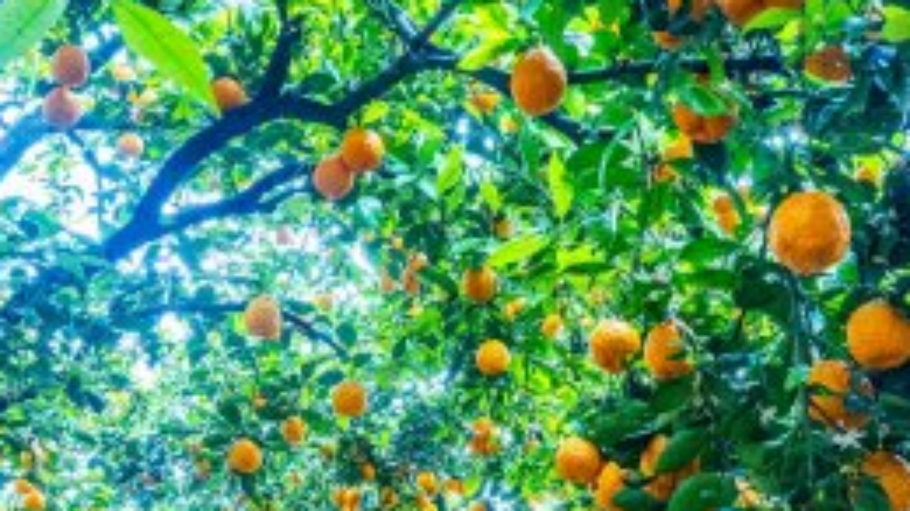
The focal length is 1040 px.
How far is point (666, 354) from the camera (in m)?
1.631
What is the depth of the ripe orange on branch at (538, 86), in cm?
186.5
